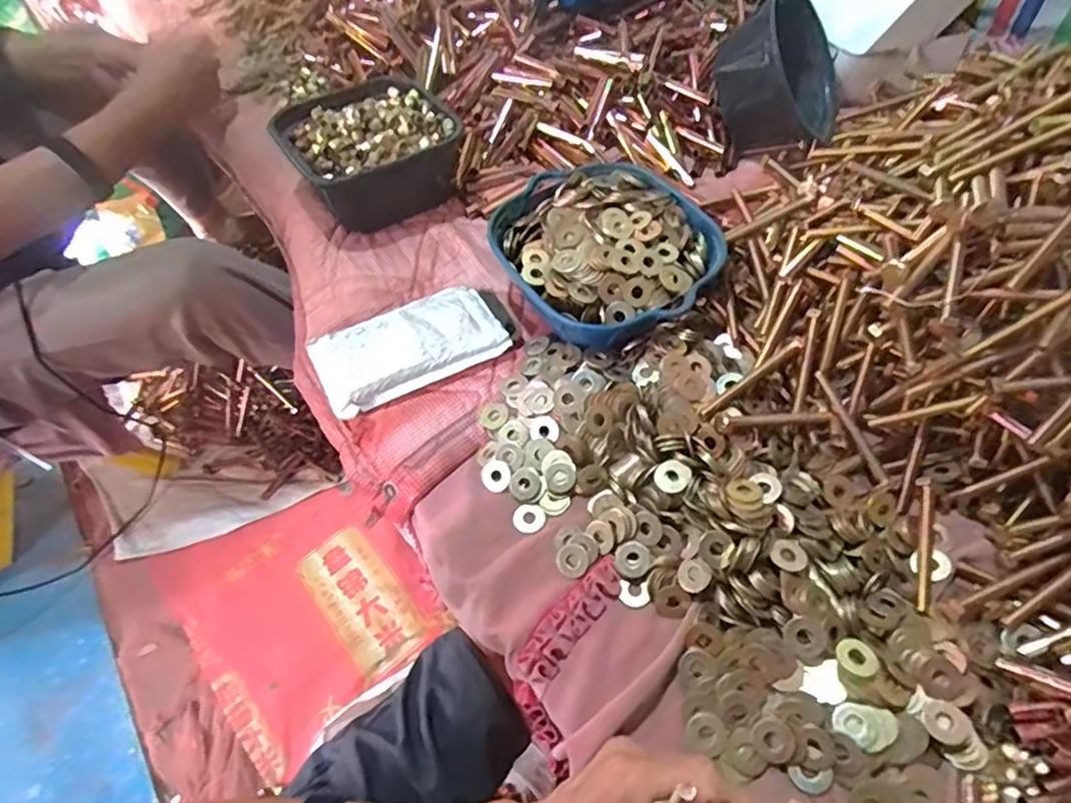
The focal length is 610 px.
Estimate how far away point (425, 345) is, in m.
0.549
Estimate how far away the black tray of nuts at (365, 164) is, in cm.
66.3
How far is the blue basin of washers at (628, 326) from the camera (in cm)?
56.6
